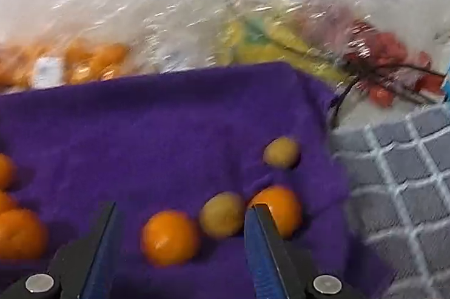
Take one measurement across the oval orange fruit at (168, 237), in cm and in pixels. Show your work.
Actual span ≈ 3.7 cm
Opposite edges: (140, 242), (198, 232)
Span in the image = √((198 − 140)² + (242 − 232)²) = 59 px
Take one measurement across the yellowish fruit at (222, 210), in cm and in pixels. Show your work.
Actual span ≈ 3.0 cm
Opposite edges: (222, 192), (222, 238)
Span in the image = 238 − 192 = 46 px
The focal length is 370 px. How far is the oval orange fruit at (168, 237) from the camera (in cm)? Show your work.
Distance = focal length × actual span / span in the image = 370 × 3.7 / 59 = 23.2 cm
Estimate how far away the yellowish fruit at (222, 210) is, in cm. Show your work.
Distance = focal length × actual span / span in the image = 370 × 3.0 / 46 = 24.1 cm
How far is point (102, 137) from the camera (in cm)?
34.6
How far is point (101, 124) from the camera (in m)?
0.36
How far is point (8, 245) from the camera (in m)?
0.22
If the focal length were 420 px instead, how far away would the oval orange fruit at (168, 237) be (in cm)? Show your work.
Distance = focal length × actual span / span in the image = 420 × 3.7 / 59 = 26.3 cm
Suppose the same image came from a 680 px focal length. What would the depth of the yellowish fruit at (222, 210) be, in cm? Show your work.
Distance = focal length × actual span / span in the image = 680 × 3.0 / 46 = 44.3 cm
